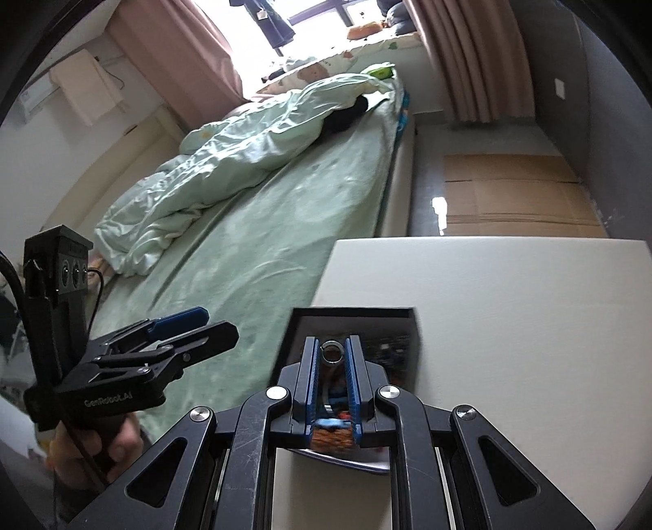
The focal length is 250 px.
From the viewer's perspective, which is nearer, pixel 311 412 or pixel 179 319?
pixel 311 412

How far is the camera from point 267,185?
54.2 cm

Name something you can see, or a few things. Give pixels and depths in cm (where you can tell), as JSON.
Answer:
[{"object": "white table", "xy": [529, 309], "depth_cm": 16.7}, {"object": "small silver ring", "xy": [331, 351]}]

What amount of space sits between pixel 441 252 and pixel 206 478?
264 mm

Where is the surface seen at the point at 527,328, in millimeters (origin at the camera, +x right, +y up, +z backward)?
(167, -40, -161)

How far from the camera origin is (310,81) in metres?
1.24

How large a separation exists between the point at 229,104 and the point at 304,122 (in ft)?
4.52

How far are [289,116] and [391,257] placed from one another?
60.9cm

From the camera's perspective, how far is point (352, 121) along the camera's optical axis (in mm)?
588

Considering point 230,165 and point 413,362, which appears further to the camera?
point 230,165

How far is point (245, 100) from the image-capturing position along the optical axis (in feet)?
4.33

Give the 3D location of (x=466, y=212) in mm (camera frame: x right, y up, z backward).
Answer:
(502, 251, -802)

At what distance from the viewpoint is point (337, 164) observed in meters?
0.47

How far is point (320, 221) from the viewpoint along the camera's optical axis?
1.225 ft

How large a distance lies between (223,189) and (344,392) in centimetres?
61.1

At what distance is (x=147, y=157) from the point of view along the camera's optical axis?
1521mm

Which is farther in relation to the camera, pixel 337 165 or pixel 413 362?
pixel 337 165

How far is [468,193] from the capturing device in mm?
850
